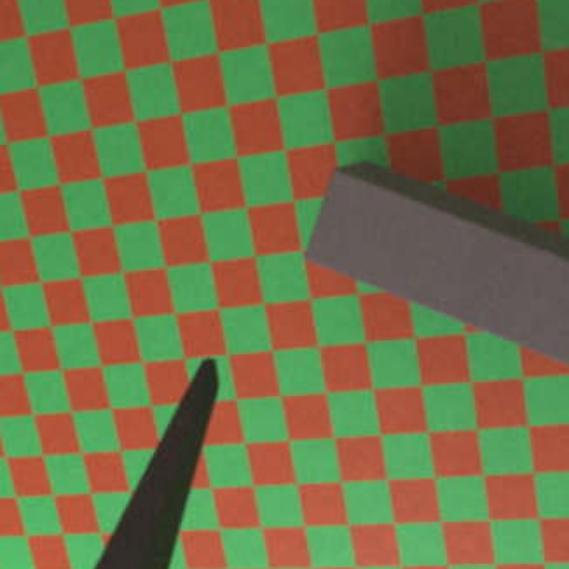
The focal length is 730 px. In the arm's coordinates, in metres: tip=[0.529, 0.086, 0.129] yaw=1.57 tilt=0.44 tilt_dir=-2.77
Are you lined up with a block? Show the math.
Block: at (459, 259)
Spot straight below the gripper: (474, 265)
Gap right in the image ≈ -0.005 m
Gap up in the image ≈ 0.002 m
Image right, in the arm's axes = (cos(yaw), sin(yaw)) = (cos(1.57), sin(1.57)) = (0.001, 1.000)
Image up, in the arm's axes = (-sin(yaw), cos(yaw)) = (-1.000, 0.001)
Move = gap right × image right + gap up × image up = -0.005 × (0.001, 1.000) + 0.002 × (-1.000, 0.001) = (-0.002, -0.005) m
Goal = tip + move = (0.529, 0.086) + (-0.002, -0.005) = (0.527, 0.081) m
Length of the move = √((-0.002)² + (-0.005)²) = 0.005 m
Lined up (within 0.02 m)? 0.005 < 0.02, so yes
